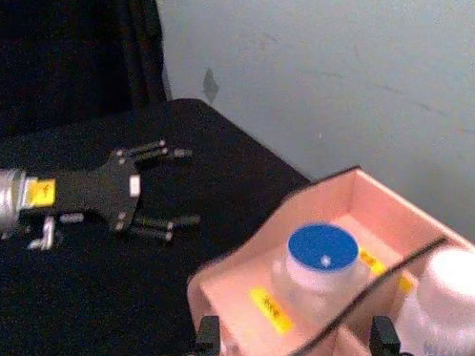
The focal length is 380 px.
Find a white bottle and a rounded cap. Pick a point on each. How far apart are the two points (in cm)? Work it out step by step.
White bottle: pixel (440, 319), depth ≈ 19.5 cm
Rounded cap: pixel (457, 289), depth ≈ 18.3 cm
Gap in the image plane ≈ 1.8 cm
Depth gap = 19.5 − 18.3 = 1.2 cm
Straight-line distance = √(gap in the image plane² + depth gap²) = √(1.8² + 1.2²) = 2.2 cm
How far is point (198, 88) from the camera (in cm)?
81.5
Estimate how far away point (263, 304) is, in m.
0.303
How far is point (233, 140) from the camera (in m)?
0.680
